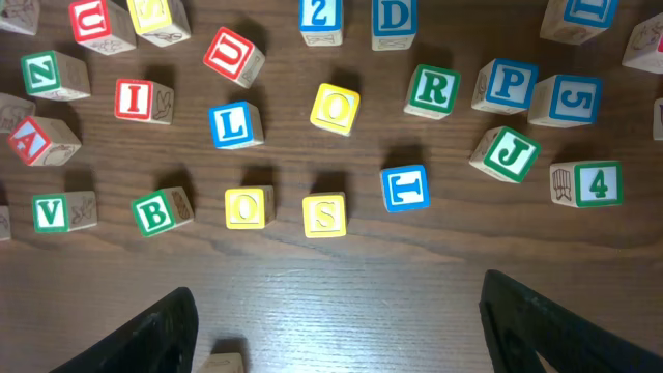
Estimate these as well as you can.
1. If the gripper was sweeping rightward in the camera view to line up with the green-faced cube at (433, 82) and stopped now, which describes its error, stopped short or overshot?
A. stopped short
B. overshot
A.
2. Counting pixel columns from the left edge, does the green-faced cube at (433, 82) sit in a lower-numbered column than the wooden block at (42, 140)?
A. yes
B. no
B.
3. If a horizontal line swept down the image from its top edge, which would it touch first, the wooden block at (42, 140) or the green-faced cube at (433, 82)?
A. the green-faced cube
B. the wooden block
A.
